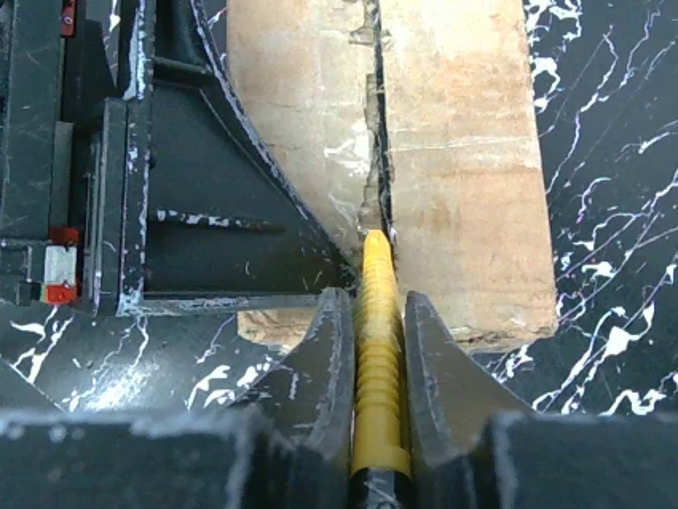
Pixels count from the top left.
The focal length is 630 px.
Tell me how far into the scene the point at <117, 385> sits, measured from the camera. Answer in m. The camera is 0.413 metres from the point at <117, 385>.
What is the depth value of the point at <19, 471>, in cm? Approximately 3.4 centimetres.
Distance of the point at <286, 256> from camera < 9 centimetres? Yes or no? no
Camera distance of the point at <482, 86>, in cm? Close to 20.7 centimetres.
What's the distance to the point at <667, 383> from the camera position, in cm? Approximately 39.6 centimetres.
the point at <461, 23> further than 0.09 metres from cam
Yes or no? yes
